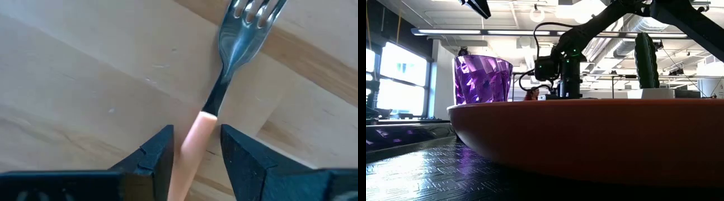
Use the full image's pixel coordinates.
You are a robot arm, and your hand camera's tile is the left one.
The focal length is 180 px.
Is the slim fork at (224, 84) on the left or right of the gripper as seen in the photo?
right
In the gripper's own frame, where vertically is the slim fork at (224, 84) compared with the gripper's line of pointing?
up 2.9 cm
